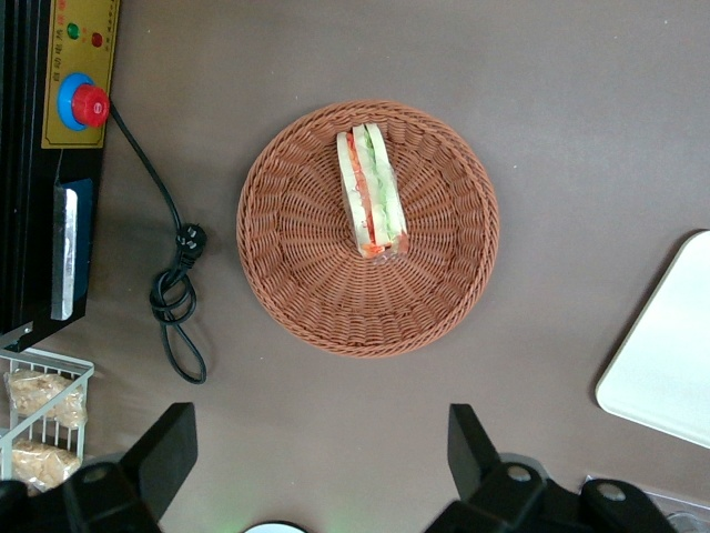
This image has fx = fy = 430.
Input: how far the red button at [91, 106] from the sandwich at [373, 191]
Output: 12.1 inches
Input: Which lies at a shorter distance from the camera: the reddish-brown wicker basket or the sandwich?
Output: The sandwich
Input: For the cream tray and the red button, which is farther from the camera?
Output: The cream tray
